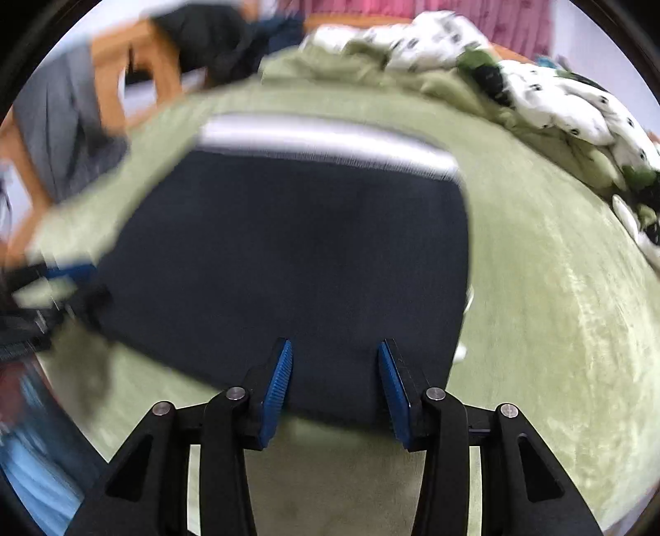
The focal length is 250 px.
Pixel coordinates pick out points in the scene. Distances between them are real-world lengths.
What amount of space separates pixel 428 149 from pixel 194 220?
8.91 inches

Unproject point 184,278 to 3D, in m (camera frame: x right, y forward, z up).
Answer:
(-0.112, 0.166, 0.002)

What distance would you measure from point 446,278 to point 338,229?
0.272ft

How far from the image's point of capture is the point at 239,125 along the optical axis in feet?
0.821

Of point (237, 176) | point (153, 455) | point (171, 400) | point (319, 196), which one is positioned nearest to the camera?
point (153, 455)

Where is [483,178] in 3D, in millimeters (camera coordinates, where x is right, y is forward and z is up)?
(214, 301, 148)

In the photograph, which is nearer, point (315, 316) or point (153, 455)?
point (153, 455)

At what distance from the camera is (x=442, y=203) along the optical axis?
0.186 m

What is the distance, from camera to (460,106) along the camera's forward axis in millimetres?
493

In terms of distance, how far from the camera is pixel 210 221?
19.0 cm

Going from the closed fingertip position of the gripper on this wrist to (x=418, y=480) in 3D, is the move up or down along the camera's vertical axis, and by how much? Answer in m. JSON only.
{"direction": "down", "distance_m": 0.086}

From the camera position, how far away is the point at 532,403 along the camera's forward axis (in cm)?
13.5

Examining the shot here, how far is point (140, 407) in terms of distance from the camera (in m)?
0.130

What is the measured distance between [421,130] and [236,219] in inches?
14.74

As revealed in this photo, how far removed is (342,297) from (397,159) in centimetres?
14.0

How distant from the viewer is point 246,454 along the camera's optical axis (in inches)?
4.83

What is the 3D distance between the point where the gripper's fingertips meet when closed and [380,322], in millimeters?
34

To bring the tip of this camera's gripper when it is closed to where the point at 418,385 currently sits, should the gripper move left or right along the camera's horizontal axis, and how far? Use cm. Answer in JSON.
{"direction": "right", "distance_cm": 2.9}

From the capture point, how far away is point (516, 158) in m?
0.364

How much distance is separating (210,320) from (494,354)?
0.674ft

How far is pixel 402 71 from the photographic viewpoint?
1.649 feet

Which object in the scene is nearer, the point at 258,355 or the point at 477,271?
the point at 258,355

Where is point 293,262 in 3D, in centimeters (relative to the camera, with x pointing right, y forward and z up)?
(-2.8, 16.9, 1.3)

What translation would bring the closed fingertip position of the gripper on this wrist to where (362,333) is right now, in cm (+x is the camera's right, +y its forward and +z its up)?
(1.5, 1.6, 0.6)

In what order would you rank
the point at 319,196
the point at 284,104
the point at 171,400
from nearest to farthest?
the point at 171,400, the point at 319,196, the point at 284,104

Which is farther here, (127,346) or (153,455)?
(127,346)

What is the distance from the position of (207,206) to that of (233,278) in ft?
0.279
